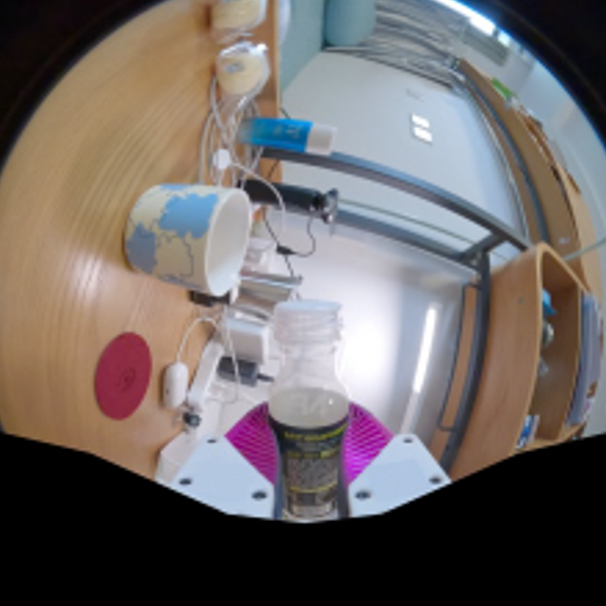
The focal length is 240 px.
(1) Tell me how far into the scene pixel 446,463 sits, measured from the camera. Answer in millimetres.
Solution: 329 mm.
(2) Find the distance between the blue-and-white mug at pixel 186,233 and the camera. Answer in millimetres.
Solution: 132 mm.
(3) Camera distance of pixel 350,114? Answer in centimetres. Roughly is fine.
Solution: 62 cm.
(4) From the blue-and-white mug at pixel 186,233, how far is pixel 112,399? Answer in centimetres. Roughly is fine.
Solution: 16 cm.
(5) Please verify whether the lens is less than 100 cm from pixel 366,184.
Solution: Yes.
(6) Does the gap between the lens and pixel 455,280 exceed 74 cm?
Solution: No.
